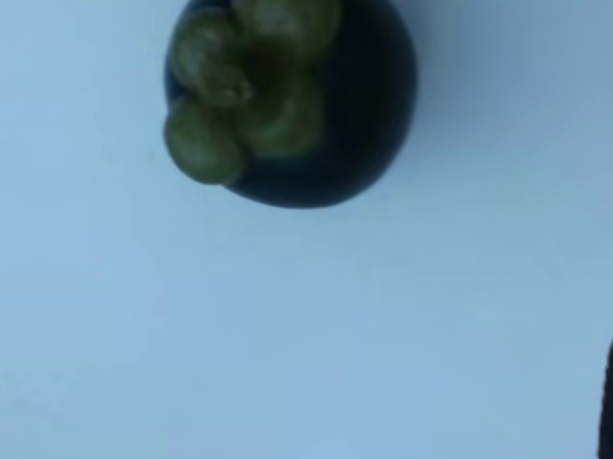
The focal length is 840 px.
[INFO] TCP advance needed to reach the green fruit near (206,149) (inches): 2.8
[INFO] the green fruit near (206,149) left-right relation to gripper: left
